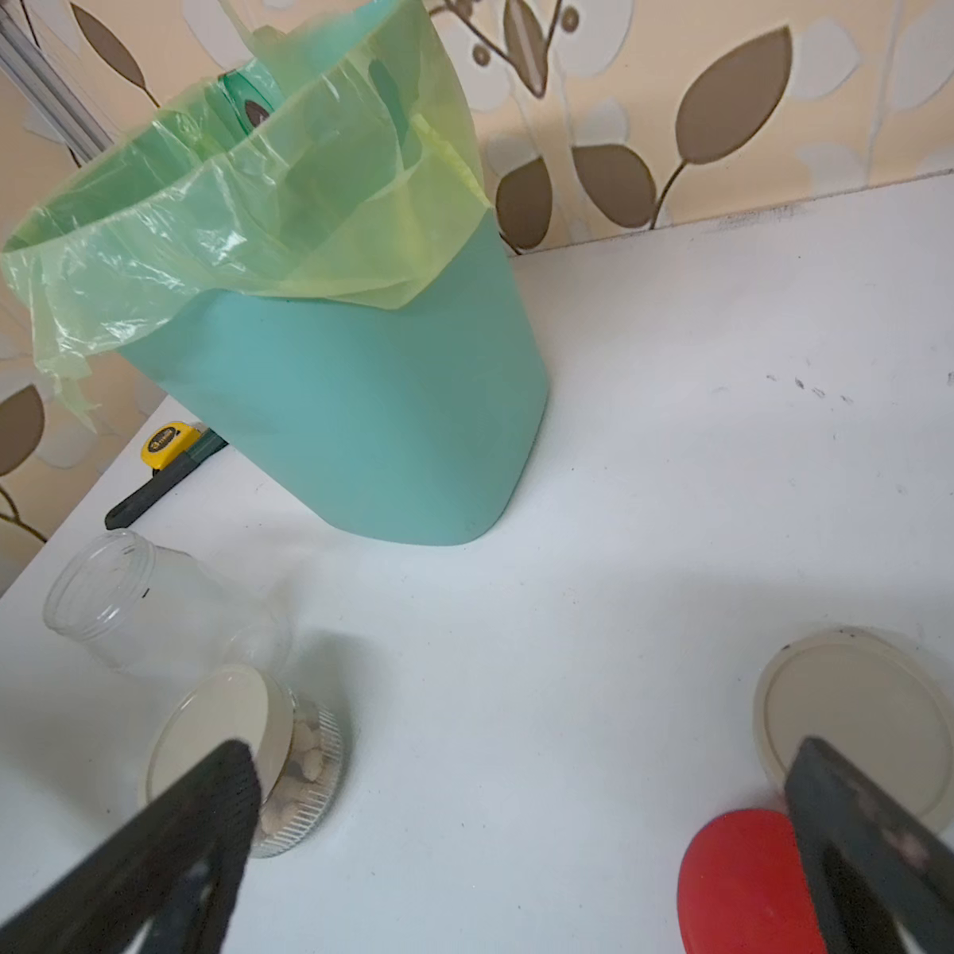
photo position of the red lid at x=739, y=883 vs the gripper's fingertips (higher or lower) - Lower.
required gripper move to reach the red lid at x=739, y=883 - Right: 8cm, then down: 14cm, then forward: 6cm.
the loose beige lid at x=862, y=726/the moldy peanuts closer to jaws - The loose beige lid.
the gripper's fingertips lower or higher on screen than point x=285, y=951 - Higher.
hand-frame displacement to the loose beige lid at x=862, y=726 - Right: 15cm, then down: 11cm, then forward: 10cm.
